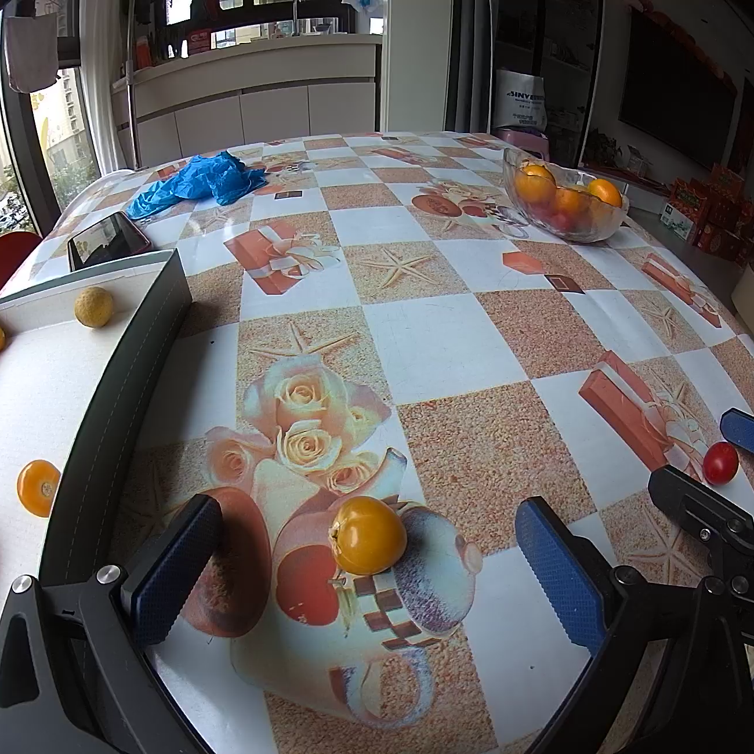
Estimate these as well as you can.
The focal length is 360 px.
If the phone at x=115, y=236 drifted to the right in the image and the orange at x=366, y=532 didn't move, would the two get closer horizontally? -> Yes
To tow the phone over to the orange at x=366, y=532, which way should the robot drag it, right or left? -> Right
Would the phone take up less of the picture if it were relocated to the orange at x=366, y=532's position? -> No
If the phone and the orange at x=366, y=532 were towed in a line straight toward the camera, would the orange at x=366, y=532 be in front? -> Yes
